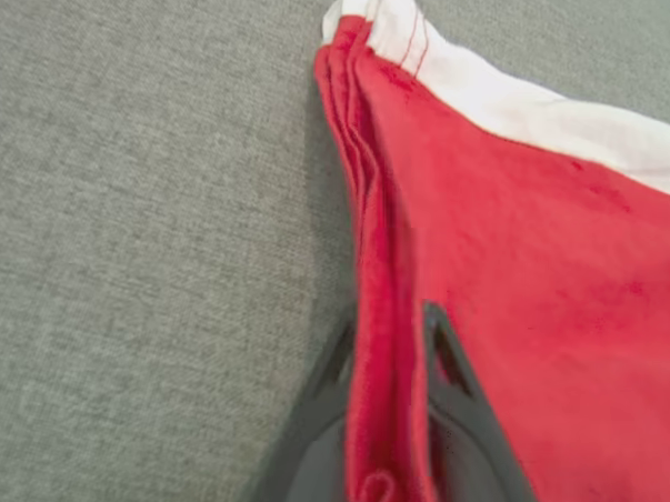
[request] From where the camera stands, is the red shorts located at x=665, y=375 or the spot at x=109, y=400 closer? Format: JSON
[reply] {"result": "spot at x=109, y=400"}
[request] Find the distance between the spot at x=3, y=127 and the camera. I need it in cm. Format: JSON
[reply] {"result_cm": 11.9}
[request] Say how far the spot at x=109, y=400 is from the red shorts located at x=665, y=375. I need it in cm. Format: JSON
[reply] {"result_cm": 12.7}
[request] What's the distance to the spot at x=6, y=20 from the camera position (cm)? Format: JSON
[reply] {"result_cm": 13.2}
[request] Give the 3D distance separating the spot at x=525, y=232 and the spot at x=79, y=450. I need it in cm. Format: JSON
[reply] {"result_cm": 11.0}
